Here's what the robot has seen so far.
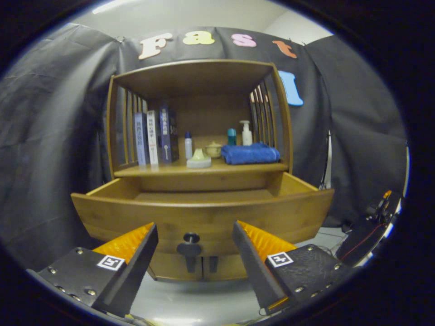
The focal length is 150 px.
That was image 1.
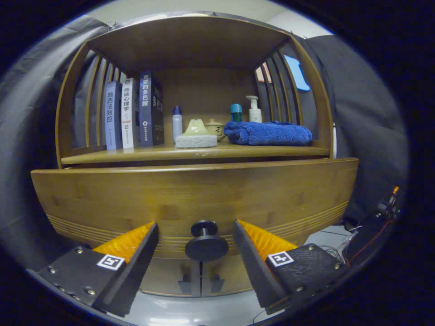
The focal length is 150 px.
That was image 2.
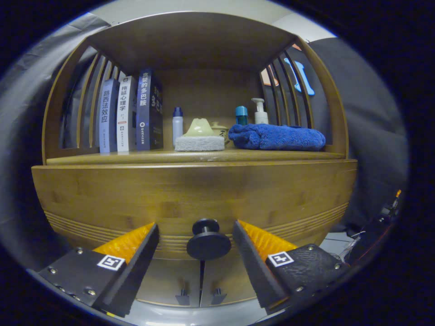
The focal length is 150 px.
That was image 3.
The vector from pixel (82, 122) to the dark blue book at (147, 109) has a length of 164 mm.
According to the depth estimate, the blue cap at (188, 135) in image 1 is 631 mm from the camera.
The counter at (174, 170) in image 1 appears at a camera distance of 398 mm.
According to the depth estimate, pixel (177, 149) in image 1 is 692 mm from the camera.
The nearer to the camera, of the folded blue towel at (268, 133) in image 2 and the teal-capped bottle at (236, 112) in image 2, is the folded blue towel.
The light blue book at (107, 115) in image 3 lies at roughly 282 mm from the camera.
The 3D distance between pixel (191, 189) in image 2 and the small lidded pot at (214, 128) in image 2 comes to 336 mm.
